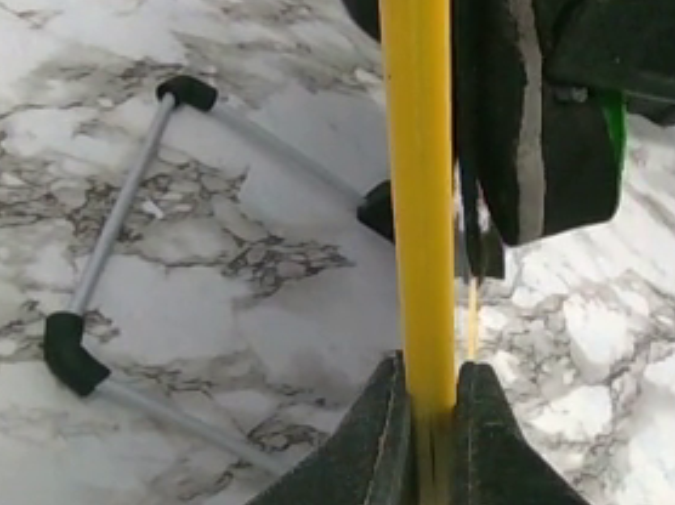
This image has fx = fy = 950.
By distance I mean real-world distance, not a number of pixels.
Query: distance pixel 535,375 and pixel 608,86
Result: Around 321 mm.
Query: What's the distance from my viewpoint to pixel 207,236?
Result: Around 356 mm.
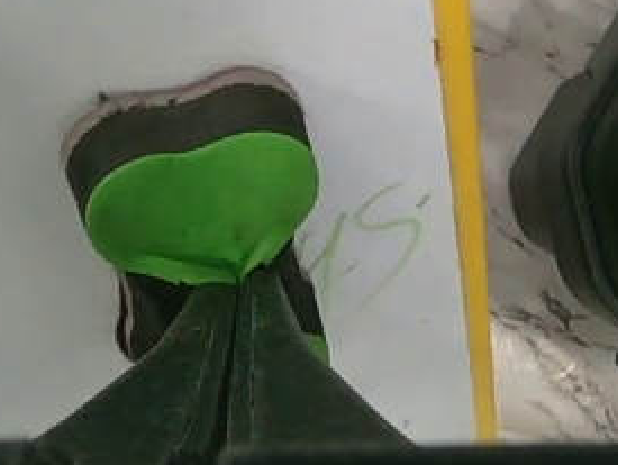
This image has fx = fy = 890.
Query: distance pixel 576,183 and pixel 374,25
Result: Around 74 mm.
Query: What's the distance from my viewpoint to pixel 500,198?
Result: Around 302 mm.
